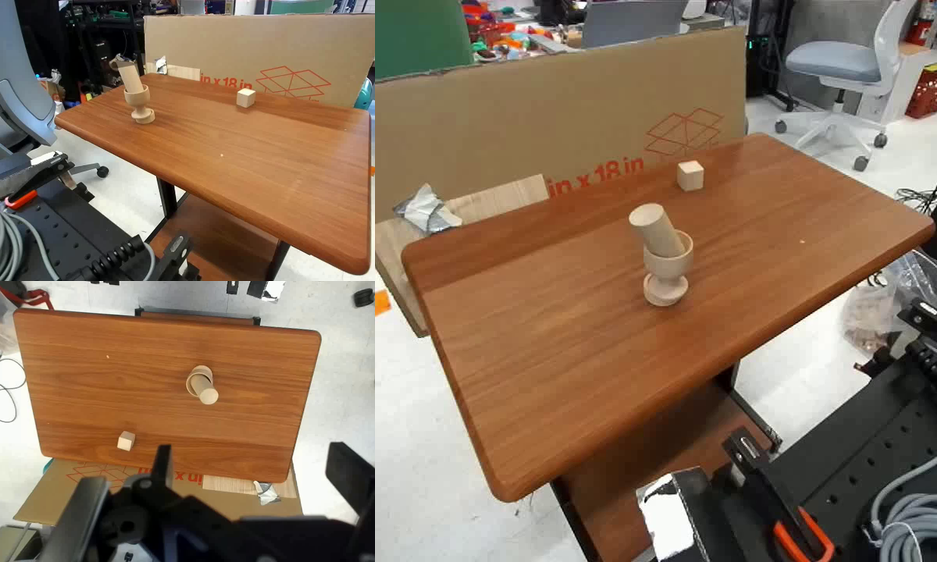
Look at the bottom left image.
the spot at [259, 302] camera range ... 114.6 centimetres
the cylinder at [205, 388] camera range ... 46.8 centimetres
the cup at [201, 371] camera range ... 50.8 centimetres
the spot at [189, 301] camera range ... 118.4 centimetres
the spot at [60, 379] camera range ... 62.1 centimetres
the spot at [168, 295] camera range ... 118.7 centimetres
